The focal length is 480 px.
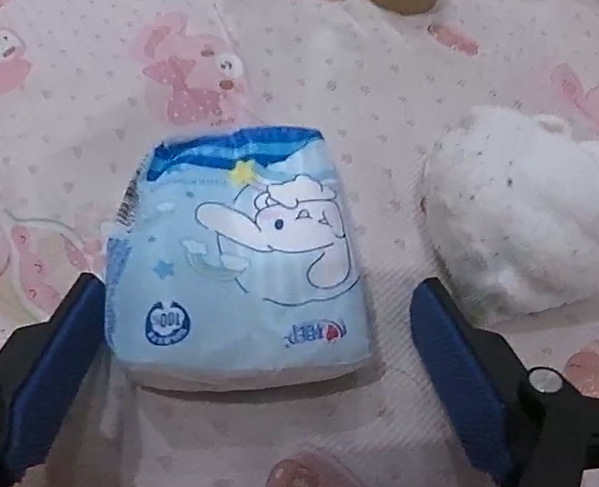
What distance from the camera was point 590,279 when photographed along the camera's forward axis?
0.339 feet

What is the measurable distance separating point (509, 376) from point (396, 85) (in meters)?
0.129

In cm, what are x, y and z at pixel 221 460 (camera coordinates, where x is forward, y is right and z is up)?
(10.0, -1.6, -5.1)

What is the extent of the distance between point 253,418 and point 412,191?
0.084m

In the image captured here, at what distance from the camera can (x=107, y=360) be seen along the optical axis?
11.0 centimetres

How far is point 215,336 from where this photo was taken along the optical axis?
0.098 metres

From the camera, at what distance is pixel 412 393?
0.369ft

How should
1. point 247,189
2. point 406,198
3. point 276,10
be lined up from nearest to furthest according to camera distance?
point 247,189 < point 406,198 < point 276,10

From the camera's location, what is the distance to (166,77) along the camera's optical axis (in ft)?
0.543

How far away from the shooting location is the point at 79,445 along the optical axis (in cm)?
9.8

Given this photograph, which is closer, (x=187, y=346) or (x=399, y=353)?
(x=187, y=346)

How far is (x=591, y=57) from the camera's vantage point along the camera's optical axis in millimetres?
201

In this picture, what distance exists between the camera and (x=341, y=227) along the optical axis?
0.392 feet

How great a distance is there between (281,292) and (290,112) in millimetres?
79

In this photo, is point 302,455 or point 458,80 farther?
point 458,80

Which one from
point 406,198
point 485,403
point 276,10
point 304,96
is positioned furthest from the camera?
point 276,10

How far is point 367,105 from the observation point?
16.8 centimetres

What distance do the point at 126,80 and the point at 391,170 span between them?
103mm

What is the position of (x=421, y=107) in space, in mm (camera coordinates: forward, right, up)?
(171, 47, 50)

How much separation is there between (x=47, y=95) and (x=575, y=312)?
20.0cm

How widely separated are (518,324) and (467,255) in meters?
0.033

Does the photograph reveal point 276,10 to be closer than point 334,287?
No

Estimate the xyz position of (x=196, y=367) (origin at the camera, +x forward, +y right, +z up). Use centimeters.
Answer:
(9.4, -2.0, -2.6)
